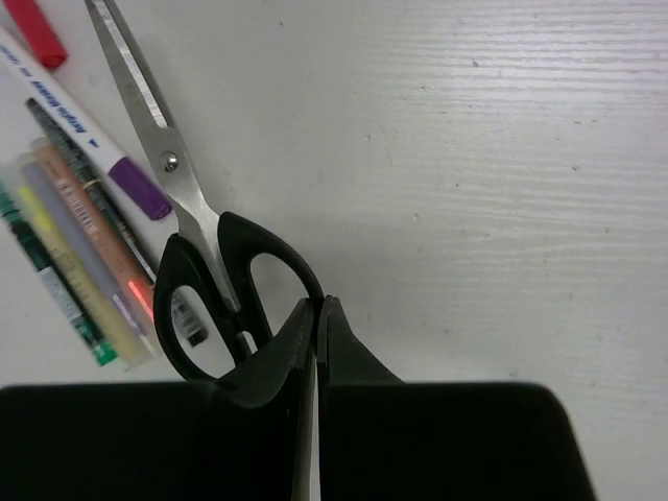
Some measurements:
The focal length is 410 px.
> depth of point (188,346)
Roughly 8.3in
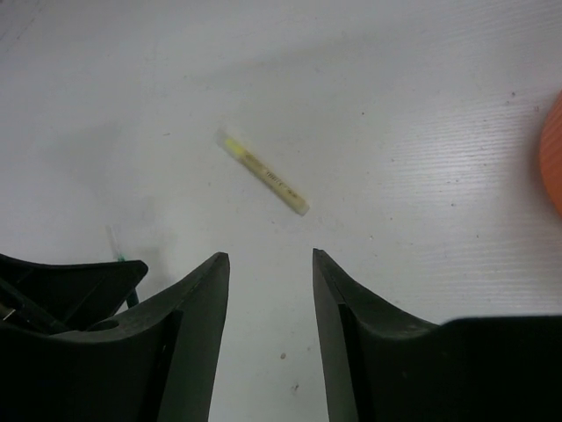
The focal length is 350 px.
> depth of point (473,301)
Roughly 9.7in
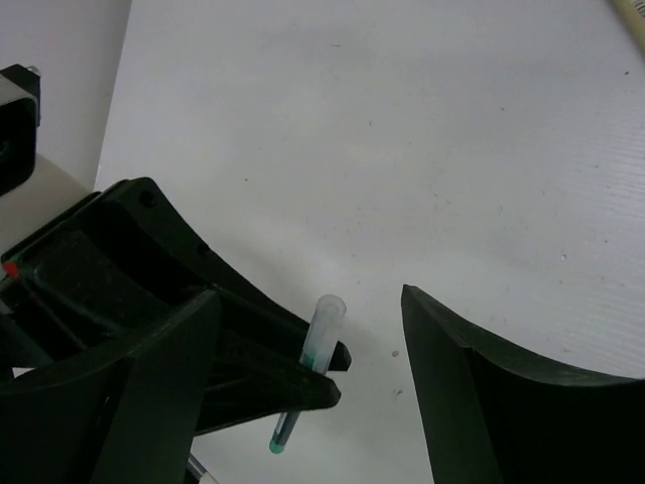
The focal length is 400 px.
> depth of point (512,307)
Roughly 9.4in
